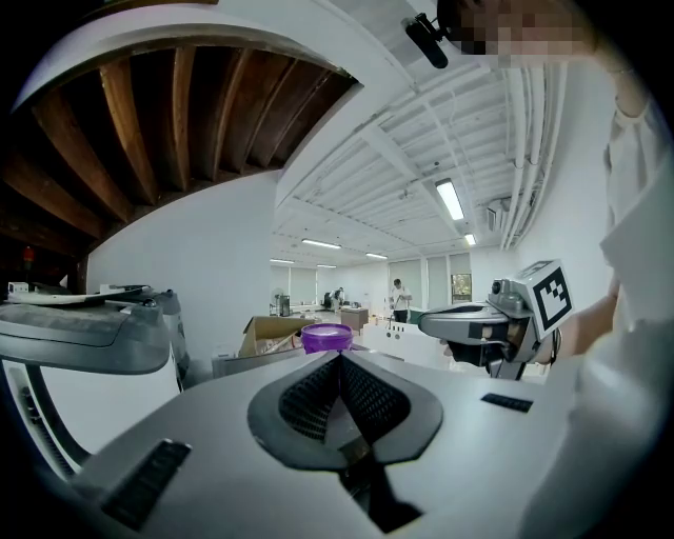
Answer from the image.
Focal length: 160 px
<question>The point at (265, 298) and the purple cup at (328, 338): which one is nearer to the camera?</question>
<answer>Out of the point at (265, 298) and the purple cup at (328, 338), closest to the camera is the purple cup at (328, 338).</answer>
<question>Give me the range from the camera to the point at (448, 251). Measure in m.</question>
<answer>From the lens, the point at (448, 251) is about 4.95 m away.</answer>
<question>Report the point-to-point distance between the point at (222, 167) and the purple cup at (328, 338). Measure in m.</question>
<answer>The actual distance between the point at (222, 167) and the purple cup at (328, 338) is close to 1.79 m.</answer>
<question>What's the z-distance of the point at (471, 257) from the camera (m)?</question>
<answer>Along the camera's viewing axis, the point at (471, 257) is 4.40 m out.</answer>
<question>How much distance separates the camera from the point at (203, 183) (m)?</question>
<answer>The point at (203, 183) is at a depth of 1.11 m.</answer>
